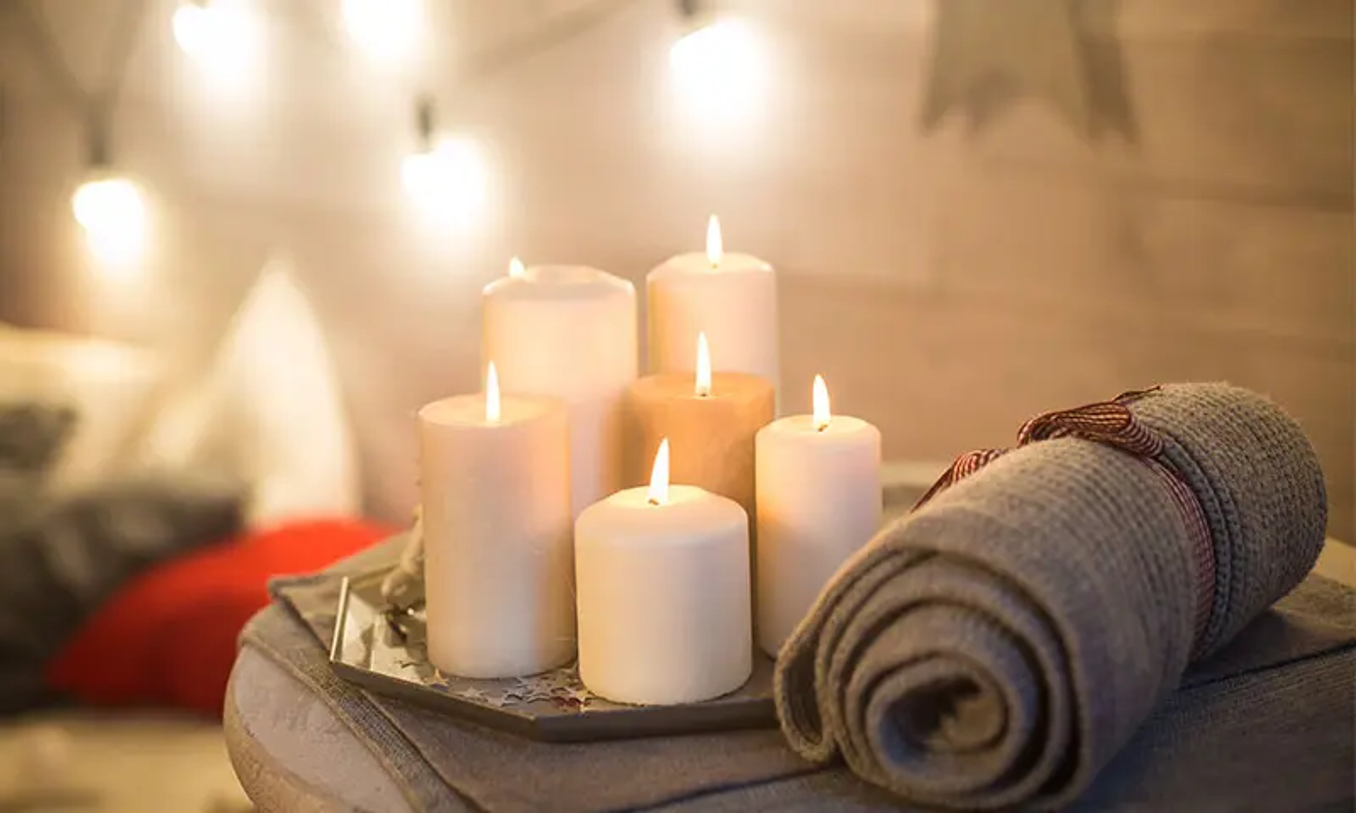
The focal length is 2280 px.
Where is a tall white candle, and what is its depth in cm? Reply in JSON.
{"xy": [497, 534], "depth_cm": 112.6}
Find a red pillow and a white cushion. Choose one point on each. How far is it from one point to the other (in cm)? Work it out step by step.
Red pillow: at (192, 619), depth ~ 210.1 cm
White cushion: at (268, 409), depth ~ 232.4 cm
Gap in the image plane ~ 19.6 cm
Depth gap = 232.4 - 210.1 = 22.3 cm
Straight-line distance = sqrt(gap in the image plane**2 + depth gap**2) = sqrt(19.6**2 + 22.3**2) = 29.7 cm
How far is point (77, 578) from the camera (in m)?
2.20
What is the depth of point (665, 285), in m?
1.26
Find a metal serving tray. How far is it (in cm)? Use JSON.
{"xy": [516, 702], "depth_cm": 110.1}
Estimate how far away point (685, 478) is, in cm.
117.4
